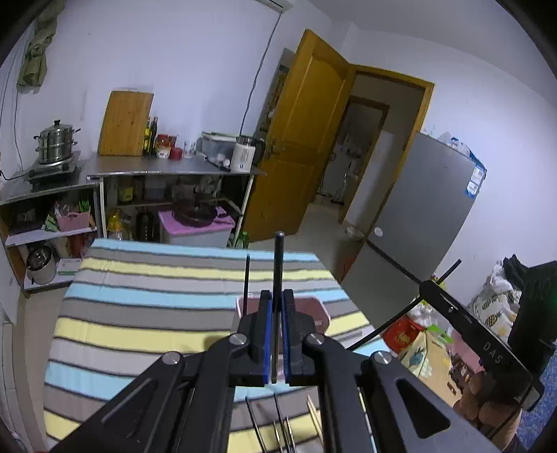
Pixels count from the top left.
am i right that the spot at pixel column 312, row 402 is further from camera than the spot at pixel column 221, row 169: No
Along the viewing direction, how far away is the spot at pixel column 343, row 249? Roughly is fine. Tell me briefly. Depth: 251 centimetres.
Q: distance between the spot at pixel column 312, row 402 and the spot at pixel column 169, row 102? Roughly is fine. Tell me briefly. About 169 centimetres.
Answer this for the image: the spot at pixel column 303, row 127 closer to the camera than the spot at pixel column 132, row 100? No
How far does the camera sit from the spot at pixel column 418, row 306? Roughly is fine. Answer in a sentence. The depth is 116 centimetres.
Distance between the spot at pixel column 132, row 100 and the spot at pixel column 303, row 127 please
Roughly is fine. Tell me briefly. Somewhere around 133 centimetres.
